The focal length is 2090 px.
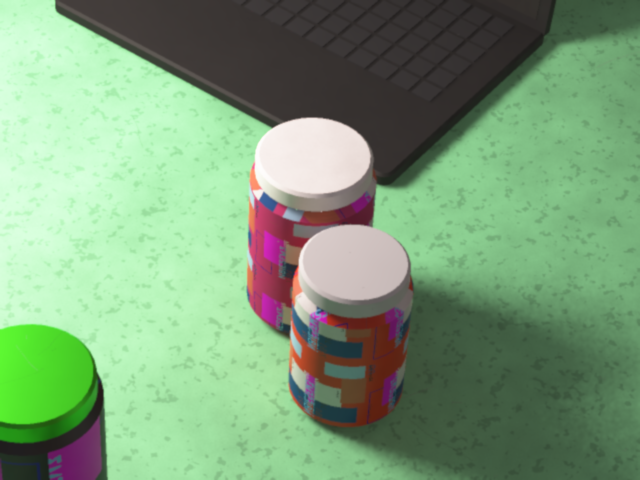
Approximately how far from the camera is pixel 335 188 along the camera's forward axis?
49.42 inches

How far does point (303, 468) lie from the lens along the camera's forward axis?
126.4 cm

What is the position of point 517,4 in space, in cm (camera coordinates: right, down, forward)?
(14.7, -17.5, 155.2)

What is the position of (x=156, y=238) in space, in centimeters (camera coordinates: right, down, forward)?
(-10.9, -0.1, 139.7)

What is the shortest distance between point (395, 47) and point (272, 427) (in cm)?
36.4

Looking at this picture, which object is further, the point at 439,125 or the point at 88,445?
the point at 439,125

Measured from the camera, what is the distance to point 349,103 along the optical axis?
58.46 inches

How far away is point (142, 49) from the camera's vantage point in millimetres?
1519

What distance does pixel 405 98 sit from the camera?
58.71 inches

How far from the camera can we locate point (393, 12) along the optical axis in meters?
1.558

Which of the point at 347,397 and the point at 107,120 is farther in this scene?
the point at 107,120

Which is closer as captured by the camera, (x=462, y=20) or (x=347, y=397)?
(x=347, y=397)

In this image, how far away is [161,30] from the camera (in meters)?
1.533

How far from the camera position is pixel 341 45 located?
1.529 m

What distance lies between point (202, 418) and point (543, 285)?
252 millimetres

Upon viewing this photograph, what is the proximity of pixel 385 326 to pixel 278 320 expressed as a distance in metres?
0.123

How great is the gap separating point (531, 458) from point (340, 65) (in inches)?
14.56
